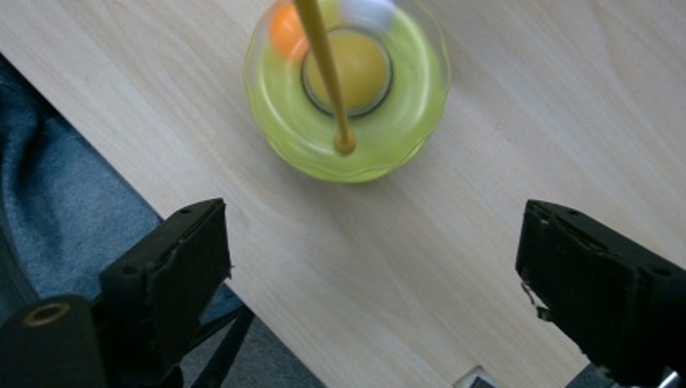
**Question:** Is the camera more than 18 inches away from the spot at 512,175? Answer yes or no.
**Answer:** no

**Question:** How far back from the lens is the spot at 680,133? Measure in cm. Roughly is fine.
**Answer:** 19 centimeters

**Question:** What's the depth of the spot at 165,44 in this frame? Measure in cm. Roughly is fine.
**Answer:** 20 centimeters

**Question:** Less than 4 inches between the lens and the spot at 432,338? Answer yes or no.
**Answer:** no

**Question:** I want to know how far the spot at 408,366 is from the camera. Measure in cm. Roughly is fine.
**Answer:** 20 centimeters

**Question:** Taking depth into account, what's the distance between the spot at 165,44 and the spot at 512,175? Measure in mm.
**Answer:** 210 millimeters

